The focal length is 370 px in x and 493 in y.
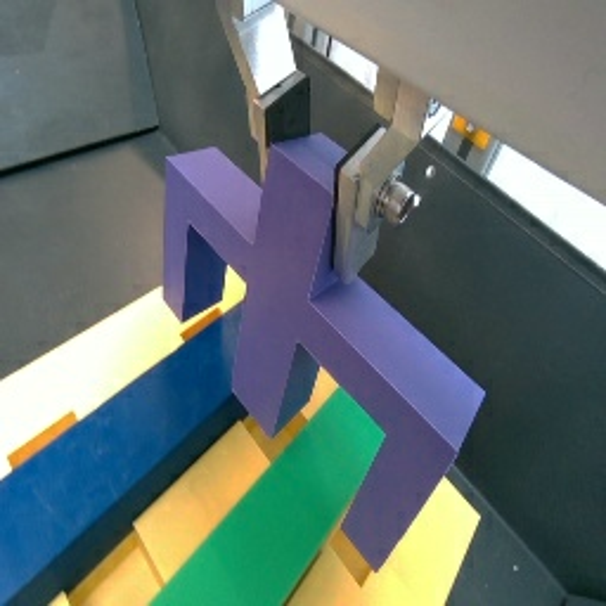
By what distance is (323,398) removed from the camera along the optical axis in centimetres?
24.3

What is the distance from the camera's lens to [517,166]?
12.58 inches

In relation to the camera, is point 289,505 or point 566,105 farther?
point 289,505

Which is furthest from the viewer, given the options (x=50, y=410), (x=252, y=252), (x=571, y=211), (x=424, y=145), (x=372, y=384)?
(x=571, y=211)

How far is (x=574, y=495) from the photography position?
0.253 m

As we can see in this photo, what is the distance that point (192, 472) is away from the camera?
0.657 ft

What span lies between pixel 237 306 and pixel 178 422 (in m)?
0.069

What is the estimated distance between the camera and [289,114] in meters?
0.132

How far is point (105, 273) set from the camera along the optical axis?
33.0 cm

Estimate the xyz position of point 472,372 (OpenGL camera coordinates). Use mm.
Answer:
(136, -41, -283)

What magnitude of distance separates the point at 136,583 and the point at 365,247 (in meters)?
0.173

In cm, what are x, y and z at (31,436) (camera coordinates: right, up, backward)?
(-14.0, -5.3, -19.3)

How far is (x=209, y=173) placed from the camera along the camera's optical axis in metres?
0.178

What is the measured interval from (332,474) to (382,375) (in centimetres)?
7.9

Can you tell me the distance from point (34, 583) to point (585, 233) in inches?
15.38

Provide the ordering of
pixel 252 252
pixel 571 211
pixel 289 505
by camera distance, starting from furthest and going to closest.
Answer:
pixel 571 211, pixel 289 505, pixel 252 252

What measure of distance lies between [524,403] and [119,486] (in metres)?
0.263

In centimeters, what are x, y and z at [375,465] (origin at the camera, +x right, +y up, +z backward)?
(3.0, -4.6, -13.9)

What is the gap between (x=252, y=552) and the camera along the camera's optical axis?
161 mm

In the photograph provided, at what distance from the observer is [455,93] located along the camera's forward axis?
0.235 ft

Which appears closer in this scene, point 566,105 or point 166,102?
point 566,105

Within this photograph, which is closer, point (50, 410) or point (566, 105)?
point (566, 105)

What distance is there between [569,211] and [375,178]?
28.2cm
